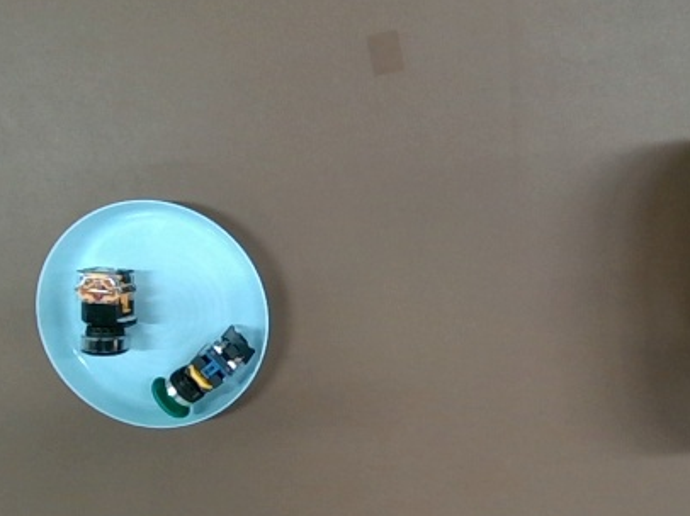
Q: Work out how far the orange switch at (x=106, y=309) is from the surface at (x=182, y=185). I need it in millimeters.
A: 112 mm
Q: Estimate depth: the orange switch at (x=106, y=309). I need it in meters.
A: 0.519 m
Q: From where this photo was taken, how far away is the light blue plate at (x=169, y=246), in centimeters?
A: 53.8 cm
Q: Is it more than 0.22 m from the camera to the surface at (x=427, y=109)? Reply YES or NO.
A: YES
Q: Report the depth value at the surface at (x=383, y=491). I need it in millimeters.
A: 550 mm
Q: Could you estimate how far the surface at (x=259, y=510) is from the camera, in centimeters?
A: 56.3 cm
